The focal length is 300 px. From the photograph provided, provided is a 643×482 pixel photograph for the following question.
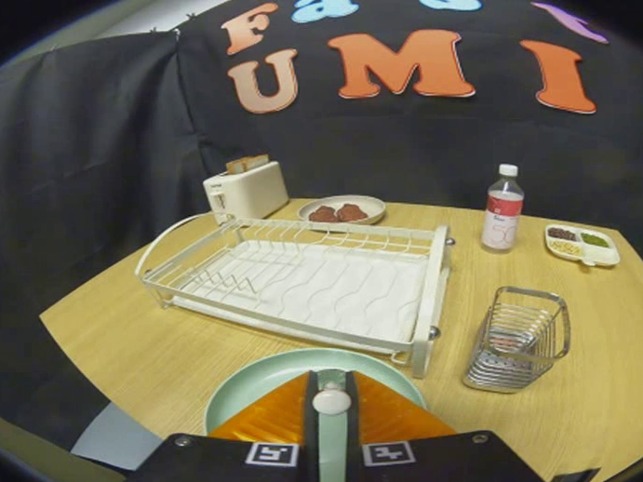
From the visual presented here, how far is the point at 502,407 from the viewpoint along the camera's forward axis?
0.224 metres

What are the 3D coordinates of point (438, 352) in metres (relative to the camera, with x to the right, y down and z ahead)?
(0.139, 0.147, 0.317)

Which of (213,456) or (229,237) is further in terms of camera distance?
(229,237)

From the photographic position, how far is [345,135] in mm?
760

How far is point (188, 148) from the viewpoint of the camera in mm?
1026

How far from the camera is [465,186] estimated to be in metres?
0.675

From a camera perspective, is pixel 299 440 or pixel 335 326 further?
pixel 335 326

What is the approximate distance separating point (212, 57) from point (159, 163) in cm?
48.9

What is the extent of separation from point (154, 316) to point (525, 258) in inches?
26.01

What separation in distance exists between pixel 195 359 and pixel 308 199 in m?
0.618

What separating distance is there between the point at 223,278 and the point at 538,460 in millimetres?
552

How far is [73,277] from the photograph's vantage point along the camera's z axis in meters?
0.853

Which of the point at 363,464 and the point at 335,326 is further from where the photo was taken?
the point at 335,326

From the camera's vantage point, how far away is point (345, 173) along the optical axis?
818 millimetres

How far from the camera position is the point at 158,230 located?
1.109m

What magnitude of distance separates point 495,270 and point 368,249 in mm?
227

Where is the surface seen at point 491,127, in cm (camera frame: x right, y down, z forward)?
(38.2, -30.7, 57.4)

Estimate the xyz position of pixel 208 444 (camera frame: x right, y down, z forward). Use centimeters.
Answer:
(-3.4, 6.7, 6.6)

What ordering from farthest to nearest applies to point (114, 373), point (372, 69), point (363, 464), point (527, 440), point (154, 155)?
point (154, 155), point (372, 69), point (114, 373), point (527, 440), point (363, 464)

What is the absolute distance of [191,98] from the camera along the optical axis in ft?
3.061

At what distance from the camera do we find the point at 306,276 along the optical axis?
49.2cm

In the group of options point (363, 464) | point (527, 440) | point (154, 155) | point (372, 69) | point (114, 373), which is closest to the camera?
point (363, 464)

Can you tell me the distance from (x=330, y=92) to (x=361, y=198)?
13.18 inches
